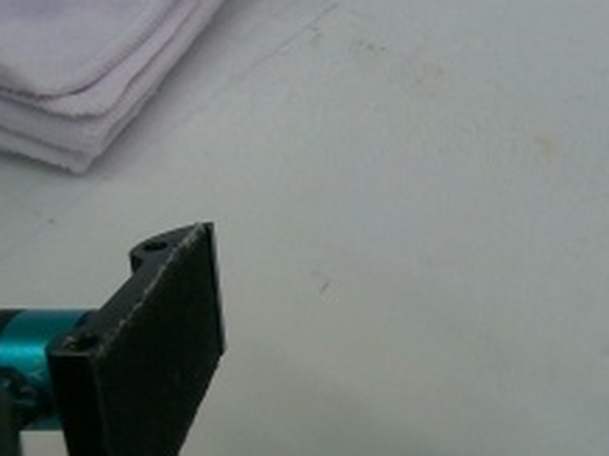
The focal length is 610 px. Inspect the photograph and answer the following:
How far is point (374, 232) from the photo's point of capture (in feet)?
0.629

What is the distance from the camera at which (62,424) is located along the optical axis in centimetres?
6.9

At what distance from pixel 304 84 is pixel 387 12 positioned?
0.066 m

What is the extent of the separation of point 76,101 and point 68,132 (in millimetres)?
11

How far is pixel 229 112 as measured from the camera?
243 mm

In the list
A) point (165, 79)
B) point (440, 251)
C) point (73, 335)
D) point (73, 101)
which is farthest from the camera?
point (165, 79)

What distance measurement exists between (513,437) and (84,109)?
0.171m

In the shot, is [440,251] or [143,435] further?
[440,251]

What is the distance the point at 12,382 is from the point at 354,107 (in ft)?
0.596

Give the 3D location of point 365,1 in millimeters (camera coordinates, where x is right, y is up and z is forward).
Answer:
(30, 110, 292)

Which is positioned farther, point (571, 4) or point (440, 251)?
point (571, 4)

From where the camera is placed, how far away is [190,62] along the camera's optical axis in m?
0.270

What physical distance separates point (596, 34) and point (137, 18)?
191mm

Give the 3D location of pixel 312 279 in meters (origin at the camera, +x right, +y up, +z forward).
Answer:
(0.003, -0.015, 0.182)

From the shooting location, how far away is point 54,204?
8.61 inches

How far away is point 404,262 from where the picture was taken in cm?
18.2

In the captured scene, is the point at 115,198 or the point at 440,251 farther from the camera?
the point at 115,198

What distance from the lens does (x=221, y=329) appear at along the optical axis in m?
0.106

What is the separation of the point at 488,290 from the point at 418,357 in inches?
1.20

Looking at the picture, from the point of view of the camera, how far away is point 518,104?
227 mm

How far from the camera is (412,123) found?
0.740 ft

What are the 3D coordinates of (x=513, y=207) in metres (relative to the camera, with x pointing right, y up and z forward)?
(0.069, 0.007, 0.192)

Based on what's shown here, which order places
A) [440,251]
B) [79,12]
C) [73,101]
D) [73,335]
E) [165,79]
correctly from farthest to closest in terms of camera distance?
[165,79]
[79,12]
[73,101]
[440,251]
[73,335]
